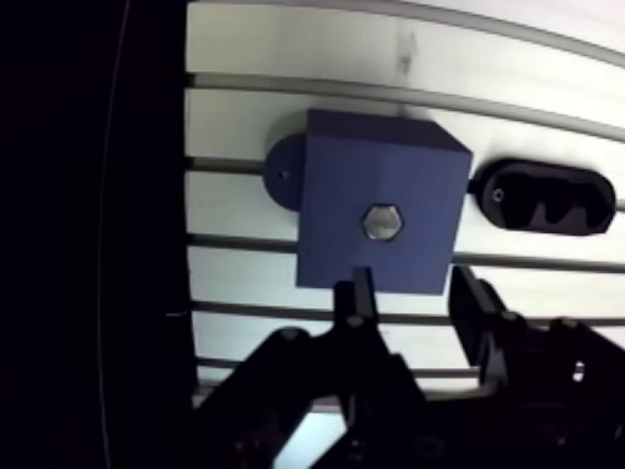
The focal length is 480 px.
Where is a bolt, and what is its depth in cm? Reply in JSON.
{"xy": [382, 222], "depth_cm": 21.6}
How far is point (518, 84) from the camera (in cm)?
25.9
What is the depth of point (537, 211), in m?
0.253
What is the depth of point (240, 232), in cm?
29.5
